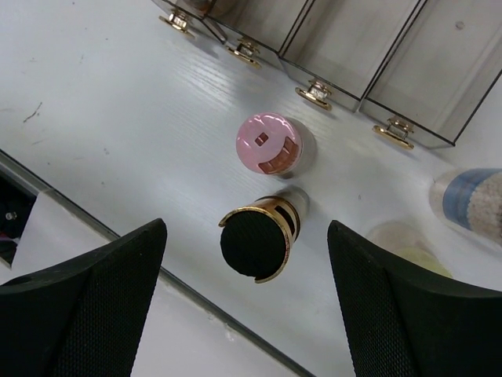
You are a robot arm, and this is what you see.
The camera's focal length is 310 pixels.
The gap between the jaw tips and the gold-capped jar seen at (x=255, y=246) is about 2.3 centimeters.
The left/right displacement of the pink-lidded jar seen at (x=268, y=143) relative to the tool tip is 1.3 centimeters to the right.
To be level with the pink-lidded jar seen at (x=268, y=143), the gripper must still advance 8.9 centimeters.
